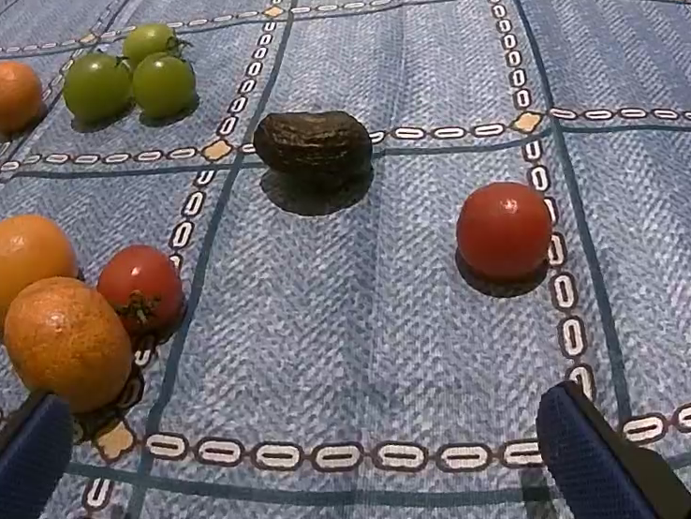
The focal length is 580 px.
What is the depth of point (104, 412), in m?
0.155
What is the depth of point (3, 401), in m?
0.160
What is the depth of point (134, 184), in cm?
22.9
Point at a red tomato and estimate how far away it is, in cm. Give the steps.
Location: (504, 227)
Edges: (504, 182), (504, 280)
Apparent size = 280 - 182 = 98 px
Actual size ≈ 2.8 cm
Distance from the camera = focal length · actual size / apparent size = 580 · 2.8 / 98 = 16.6 cm
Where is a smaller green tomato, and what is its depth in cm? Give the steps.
Location: (166, 79)
Edges: (163, 52), (163, 118)
Apparent size = 118 - 52 = 66 px
Actual size ≈ 3.0 cm
Distance from the camera = focal length · actual size / apparent size = 580 · 3.0 / 66 = 26.4 cm
